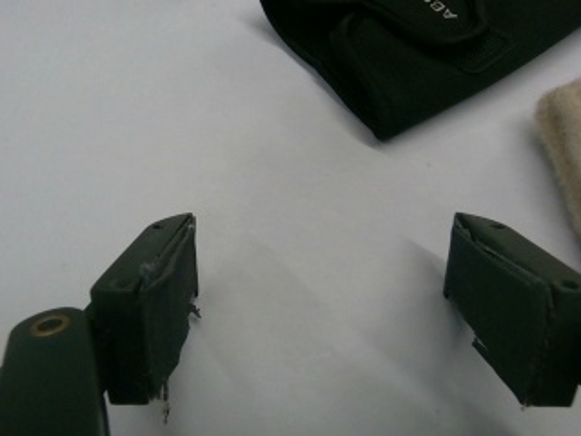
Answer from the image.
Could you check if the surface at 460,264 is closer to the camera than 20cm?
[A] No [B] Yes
B
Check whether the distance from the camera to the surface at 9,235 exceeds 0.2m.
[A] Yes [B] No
B
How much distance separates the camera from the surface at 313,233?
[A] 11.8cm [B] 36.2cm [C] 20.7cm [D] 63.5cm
A
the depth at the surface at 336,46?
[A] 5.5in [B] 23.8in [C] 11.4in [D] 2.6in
A
